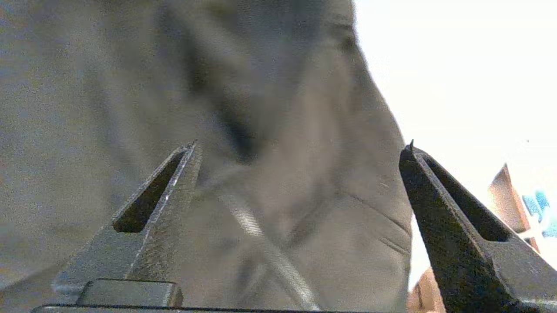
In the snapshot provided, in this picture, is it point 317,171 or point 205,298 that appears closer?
point 205,298

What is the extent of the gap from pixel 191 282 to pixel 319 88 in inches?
9.50

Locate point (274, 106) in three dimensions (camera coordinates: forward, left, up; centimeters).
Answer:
(29.4, 0.4, 5.6)

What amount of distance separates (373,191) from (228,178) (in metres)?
0.17

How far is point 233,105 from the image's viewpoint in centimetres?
27.8

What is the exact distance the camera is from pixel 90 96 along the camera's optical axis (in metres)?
0.21

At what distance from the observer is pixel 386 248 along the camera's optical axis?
0.31 meters

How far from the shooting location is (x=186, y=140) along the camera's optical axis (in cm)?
24.5

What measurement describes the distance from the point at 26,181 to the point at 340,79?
1.023 feet

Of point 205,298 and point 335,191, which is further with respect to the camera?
point 335,191

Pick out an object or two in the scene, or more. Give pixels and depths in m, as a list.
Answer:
- fabric [279, 108]: 0.297 m
- zipper [261, 234]: 0.253 m

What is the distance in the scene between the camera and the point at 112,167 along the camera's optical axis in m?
0.20

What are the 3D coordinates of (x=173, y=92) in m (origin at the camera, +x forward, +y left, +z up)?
(0.251, 0.094, 0.060)

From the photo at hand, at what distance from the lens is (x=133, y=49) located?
0.23 metres

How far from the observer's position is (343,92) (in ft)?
1.13

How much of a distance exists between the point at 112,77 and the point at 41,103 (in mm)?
50

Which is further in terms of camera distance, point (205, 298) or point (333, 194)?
point (333, 194)

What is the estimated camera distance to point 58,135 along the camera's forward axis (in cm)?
19.0
